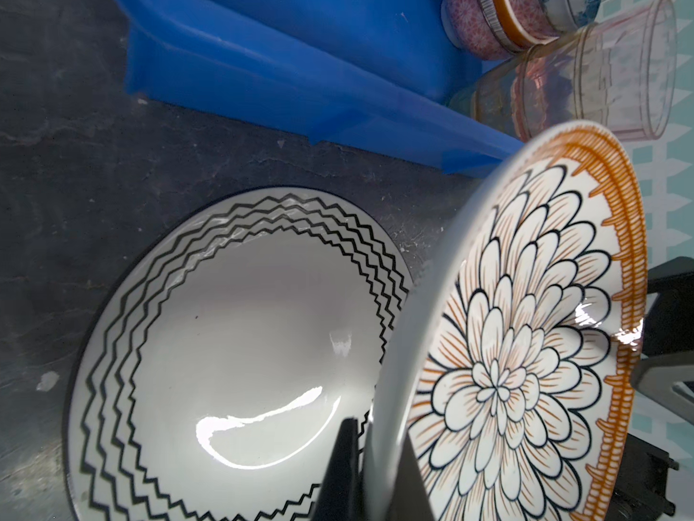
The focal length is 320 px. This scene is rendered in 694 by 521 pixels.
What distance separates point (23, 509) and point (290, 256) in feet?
0.516

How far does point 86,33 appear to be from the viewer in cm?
16.2

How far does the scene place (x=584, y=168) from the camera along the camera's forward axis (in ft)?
0.418

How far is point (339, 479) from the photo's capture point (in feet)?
0.230

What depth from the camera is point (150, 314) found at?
0.533 ft

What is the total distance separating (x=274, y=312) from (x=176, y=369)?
0.057 meters

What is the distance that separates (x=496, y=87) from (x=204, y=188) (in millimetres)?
242

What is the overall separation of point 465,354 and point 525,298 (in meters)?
0.051

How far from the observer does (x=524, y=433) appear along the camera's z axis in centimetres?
16.6

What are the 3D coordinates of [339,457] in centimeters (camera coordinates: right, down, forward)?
(-0.1, 4.3, 7.6)

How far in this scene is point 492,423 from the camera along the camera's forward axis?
14.8 centimetres

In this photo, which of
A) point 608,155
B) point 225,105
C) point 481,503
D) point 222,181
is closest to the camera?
point 608,155

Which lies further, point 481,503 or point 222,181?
point 222,181

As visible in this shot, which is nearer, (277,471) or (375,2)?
(277,471)

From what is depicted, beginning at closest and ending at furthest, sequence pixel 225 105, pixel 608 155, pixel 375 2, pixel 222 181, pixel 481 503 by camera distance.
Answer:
pixel 608 155 < pixel 481 503 < pixel 225 105 < pixel 222 181 < pixel 375 2

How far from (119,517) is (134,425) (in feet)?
0.109

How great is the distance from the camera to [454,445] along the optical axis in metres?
0.130

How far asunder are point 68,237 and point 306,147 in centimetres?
14.0

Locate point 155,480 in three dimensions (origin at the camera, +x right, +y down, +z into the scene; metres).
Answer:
(-0.092, 0.101, 0.166)

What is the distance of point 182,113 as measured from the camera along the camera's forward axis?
0.186m

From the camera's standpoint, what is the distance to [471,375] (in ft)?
0.436

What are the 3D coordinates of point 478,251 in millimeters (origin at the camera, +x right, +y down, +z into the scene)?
(51, -3, 119)

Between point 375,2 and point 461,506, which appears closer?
point 461,506
